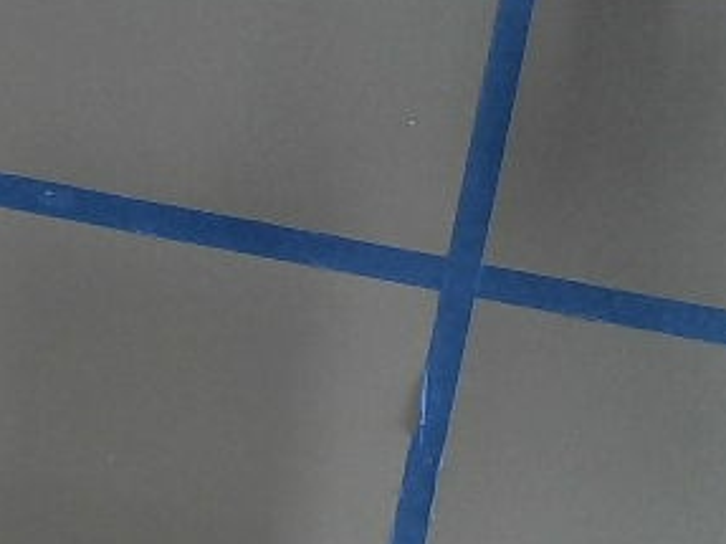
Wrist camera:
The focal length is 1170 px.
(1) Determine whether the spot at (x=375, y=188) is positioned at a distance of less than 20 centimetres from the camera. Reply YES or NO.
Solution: NO.
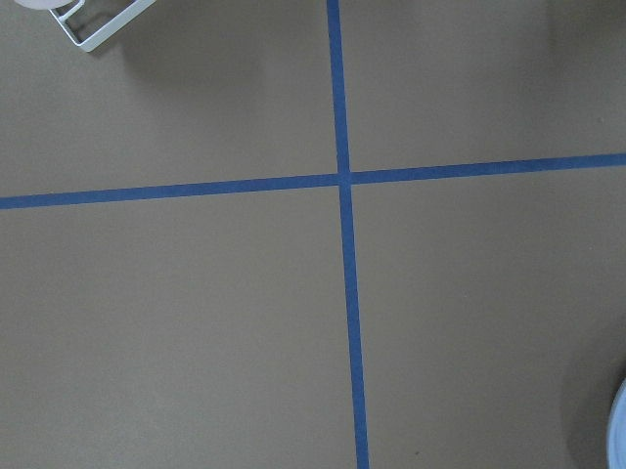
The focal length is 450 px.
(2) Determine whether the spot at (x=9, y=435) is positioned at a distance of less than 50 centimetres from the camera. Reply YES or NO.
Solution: YES.
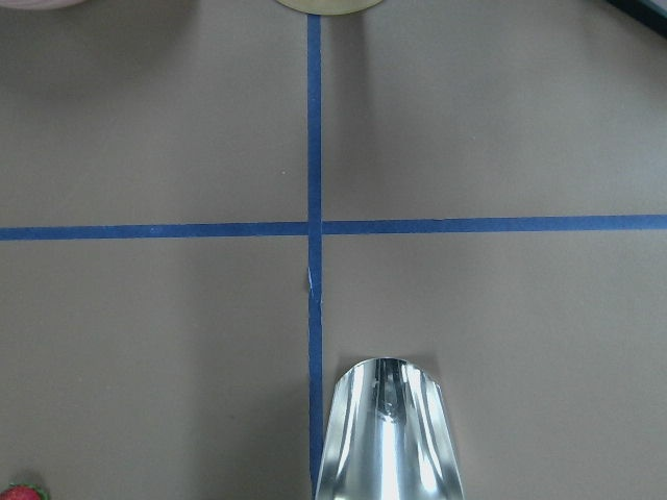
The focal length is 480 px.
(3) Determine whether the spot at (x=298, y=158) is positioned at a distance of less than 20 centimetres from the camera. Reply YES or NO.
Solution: NO.
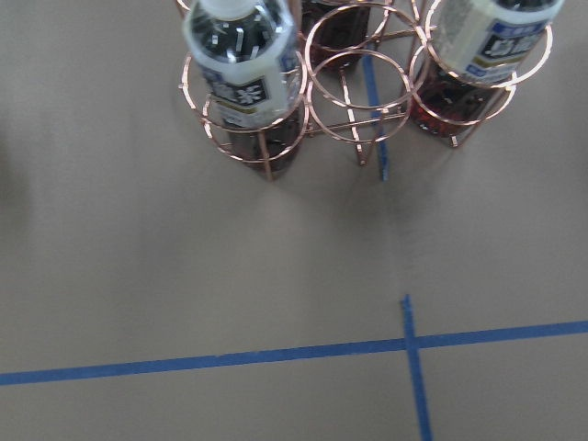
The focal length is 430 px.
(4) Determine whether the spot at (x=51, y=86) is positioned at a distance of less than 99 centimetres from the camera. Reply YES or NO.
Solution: YES.
